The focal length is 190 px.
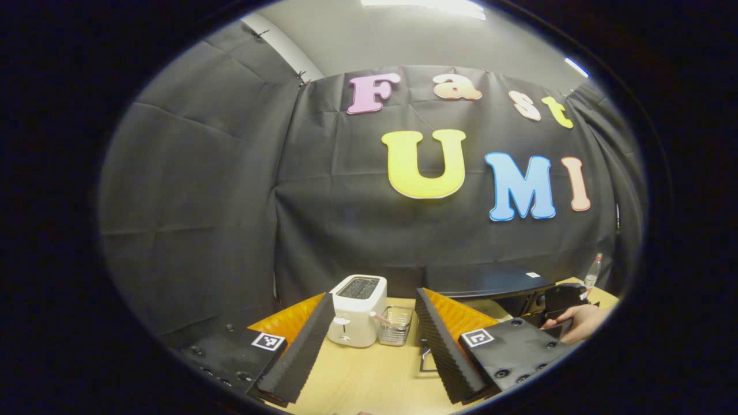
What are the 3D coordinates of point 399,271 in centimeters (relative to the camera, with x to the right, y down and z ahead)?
(11.5, 26.1, 67.2)

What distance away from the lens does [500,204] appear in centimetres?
59.2

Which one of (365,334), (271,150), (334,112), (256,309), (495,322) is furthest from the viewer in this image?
(334,112)

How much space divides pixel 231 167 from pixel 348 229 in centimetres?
54.8

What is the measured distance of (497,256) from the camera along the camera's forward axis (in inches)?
22.62

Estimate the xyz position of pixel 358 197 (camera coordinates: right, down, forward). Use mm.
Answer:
(-43, -62, 728)

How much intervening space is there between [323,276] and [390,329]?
45.5 centimetres

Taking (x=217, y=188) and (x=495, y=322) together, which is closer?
(x=495, y=322)

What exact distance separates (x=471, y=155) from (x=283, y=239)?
0.905 meters

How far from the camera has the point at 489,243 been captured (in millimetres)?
591

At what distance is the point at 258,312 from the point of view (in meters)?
0.537

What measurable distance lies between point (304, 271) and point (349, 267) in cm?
21.9

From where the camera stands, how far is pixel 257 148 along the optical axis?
25.31 inches

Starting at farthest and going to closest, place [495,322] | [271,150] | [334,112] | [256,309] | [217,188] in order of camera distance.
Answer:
[334,112] > [271,150] > [256,309] > [217,188] > [495,322]

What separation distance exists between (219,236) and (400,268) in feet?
2.217

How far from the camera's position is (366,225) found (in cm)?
71.5

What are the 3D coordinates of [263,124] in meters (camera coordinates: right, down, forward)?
(-0.501, -0.465, 0.669)

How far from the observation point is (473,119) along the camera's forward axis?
652mm

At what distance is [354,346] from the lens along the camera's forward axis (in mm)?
360

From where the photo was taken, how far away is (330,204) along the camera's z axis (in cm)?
75.1

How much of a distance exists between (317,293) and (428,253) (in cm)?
53.7

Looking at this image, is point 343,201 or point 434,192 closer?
point 434,192
